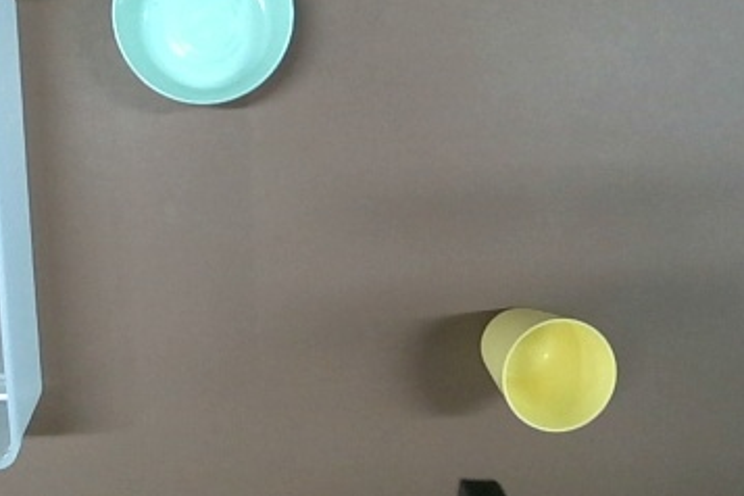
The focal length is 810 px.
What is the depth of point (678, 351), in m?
0.616
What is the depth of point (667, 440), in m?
0.623
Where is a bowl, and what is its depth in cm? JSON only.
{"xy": [203, 1], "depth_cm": 57.4}
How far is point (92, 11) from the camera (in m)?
0.575
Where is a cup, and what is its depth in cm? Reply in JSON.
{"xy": [549, 361], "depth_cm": 59.6}
